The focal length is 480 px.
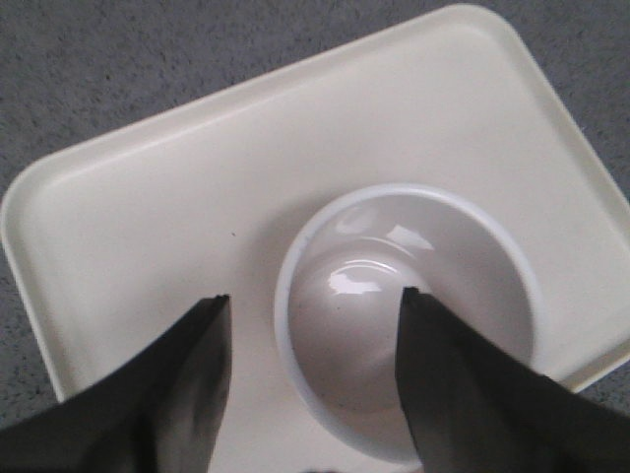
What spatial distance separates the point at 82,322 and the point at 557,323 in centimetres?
24.1

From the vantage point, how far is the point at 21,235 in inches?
9.26

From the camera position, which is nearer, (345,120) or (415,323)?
(415,323)

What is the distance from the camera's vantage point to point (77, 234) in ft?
0.801

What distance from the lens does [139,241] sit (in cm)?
24.7

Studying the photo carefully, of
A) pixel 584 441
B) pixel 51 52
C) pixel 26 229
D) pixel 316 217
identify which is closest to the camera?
pixel 584 441

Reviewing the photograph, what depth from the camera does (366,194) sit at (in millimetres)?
176

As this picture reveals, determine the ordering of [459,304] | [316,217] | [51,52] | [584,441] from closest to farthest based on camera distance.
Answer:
1. [584,441]
2. [316,217]
3. [459,304]
4. [51,52]

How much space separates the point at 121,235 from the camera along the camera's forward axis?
0.247 metres

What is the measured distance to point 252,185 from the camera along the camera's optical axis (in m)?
0.262

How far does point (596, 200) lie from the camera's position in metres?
0.281

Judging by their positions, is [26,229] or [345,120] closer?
[26,229]

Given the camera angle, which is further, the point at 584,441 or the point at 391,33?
the point at 391,33

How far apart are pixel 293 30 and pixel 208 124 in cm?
8.4

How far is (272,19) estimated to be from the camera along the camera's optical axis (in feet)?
0.980

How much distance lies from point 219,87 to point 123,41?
0.062m

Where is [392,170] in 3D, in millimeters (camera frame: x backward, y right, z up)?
(-275, 44, 25)

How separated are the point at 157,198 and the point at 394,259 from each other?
128 millimetres

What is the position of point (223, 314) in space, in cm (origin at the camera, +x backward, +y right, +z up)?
(-11.0, -2.1, -2.3)

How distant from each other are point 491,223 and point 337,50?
0.501 ft

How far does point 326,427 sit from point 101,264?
0.148 m

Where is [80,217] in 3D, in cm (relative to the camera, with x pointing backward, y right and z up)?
(-24.7, -12.0, -0.1)

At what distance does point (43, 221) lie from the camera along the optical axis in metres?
0.243
